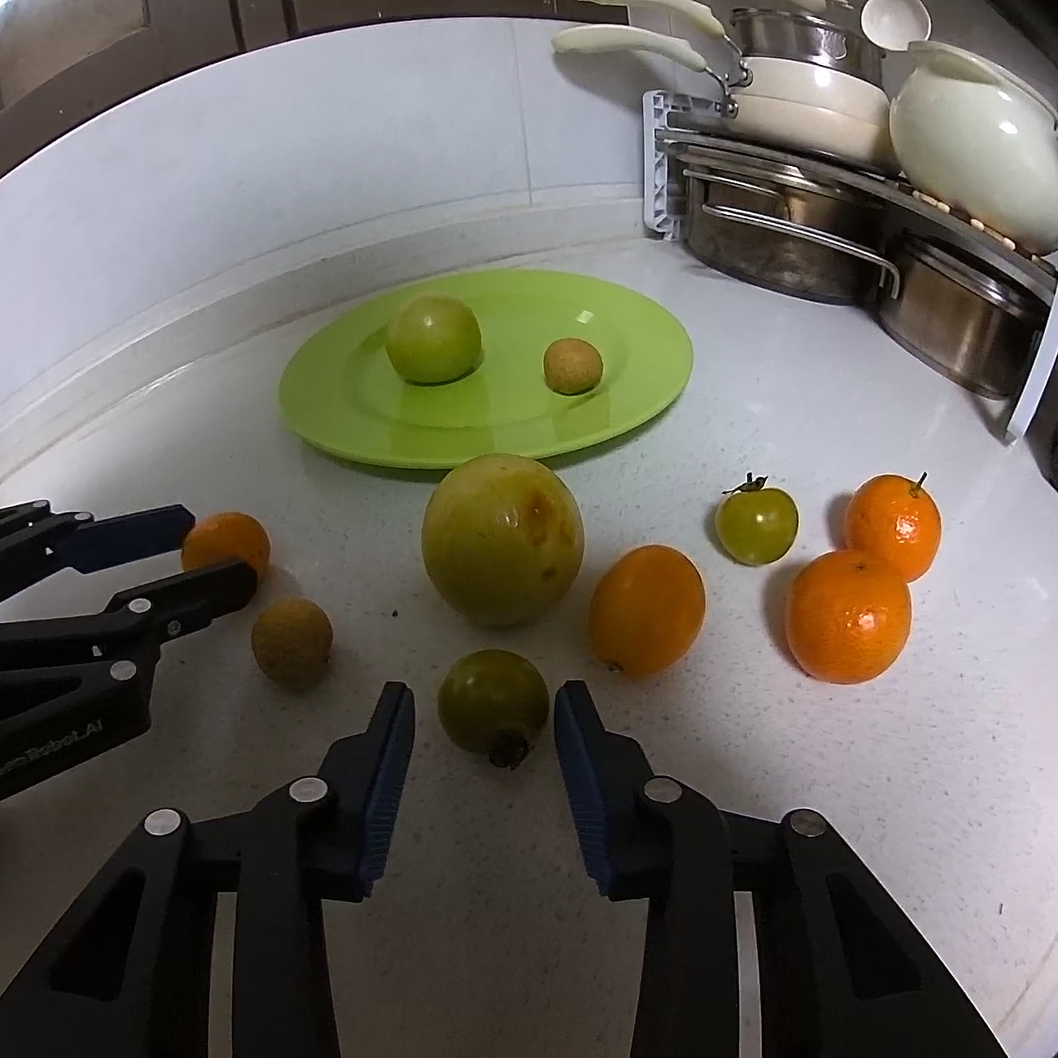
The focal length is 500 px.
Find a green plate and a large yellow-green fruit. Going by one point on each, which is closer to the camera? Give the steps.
Green plate: at (343, 398), depth ≈ 23.7 cm
Large yellow-green fruit: at (501, 523), depth ≈ 12.6 cm
Depths: 12.6 < 23.7
Closer: large yellow-green fruit
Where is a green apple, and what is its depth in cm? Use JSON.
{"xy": [434, 336], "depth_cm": 22.3}
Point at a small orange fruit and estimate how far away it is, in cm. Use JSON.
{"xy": [650, 604], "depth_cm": 12.4}
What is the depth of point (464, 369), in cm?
23.9
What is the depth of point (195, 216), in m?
0.27
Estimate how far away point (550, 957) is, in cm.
9.3
